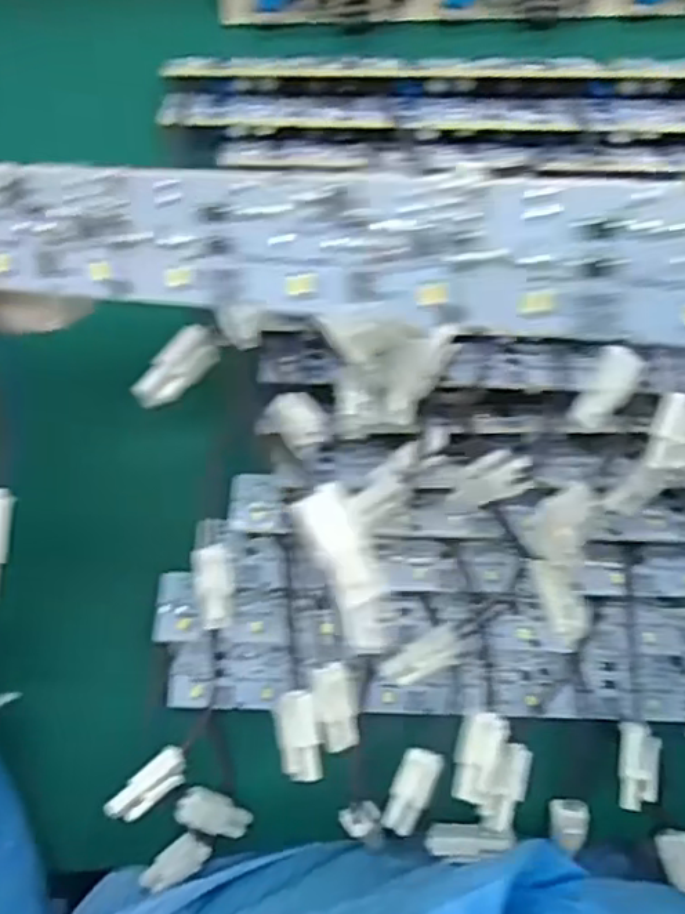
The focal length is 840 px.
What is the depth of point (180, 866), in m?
0.288
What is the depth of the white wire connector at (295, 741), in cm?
25.0
